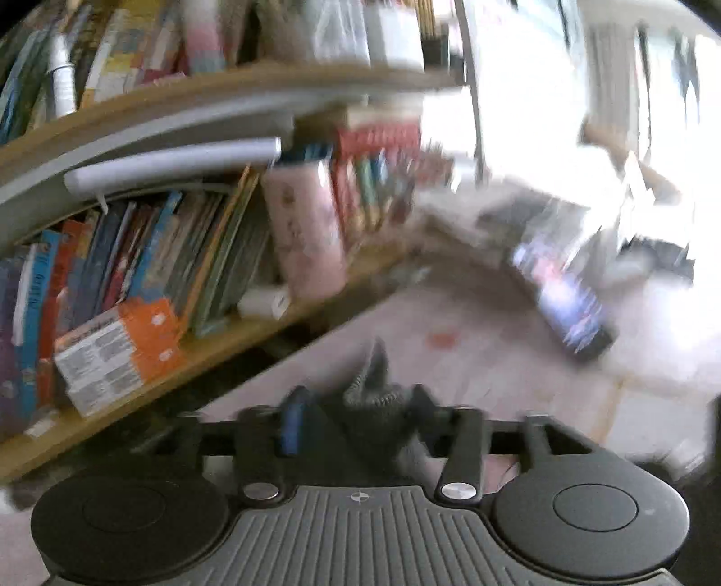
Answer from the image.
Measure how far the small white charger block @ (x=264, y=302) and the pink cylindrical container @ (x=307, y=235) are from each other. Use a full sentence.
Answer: The small white charger block @ (x=264, y=302) and the pink cylindrical container @ (x=307, y=235) are 11.8 centimeters apart.
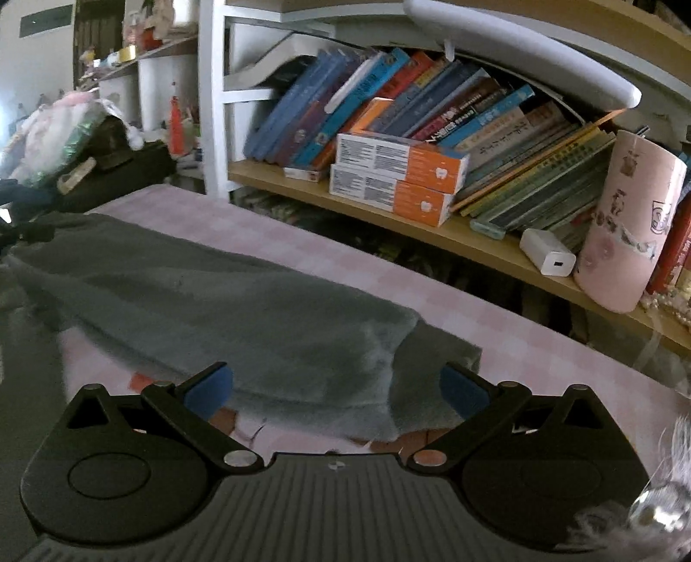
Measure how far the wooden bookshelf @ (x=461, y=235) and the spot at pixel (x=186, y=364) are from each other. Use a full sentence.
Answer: The wooden bookshelf @ (x=461, y=235) and the spot at pixel (x=186, y=364) are 28.7 centimeters apart.
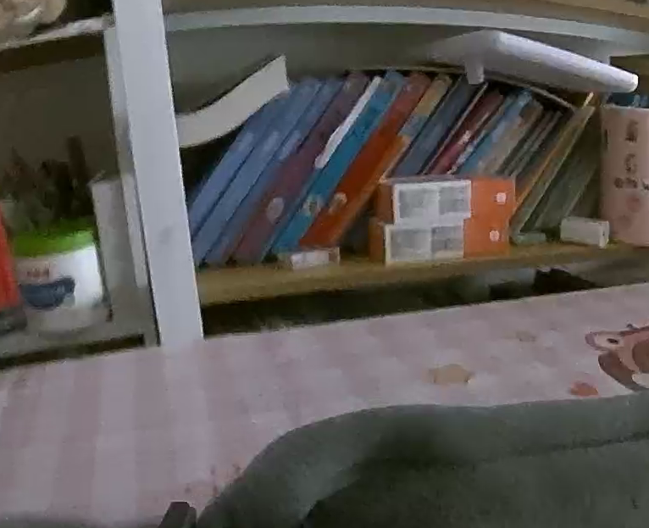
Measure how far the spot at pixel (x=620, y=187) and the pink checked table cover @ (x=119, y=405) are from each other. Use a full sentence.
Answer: The spot at pixel (x=620, y=187) and the pink checked table cover @ (x=119, y=405) are 59.9 centimeters apart.
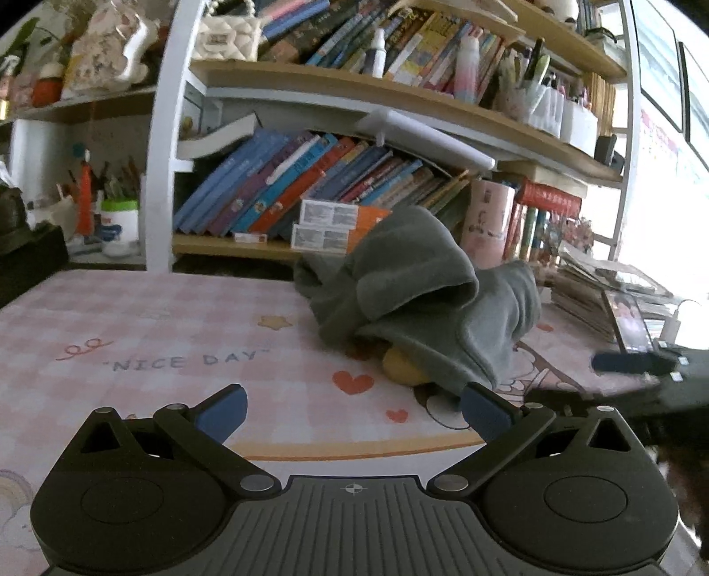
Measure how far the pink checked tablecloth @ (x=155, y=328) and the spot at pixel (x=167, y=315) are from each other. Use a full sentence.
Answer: The pink checked tablecloth @ (x=155, y=328) and the spot at pixel (x=167, y=315) are 3.4 centimeters apart.
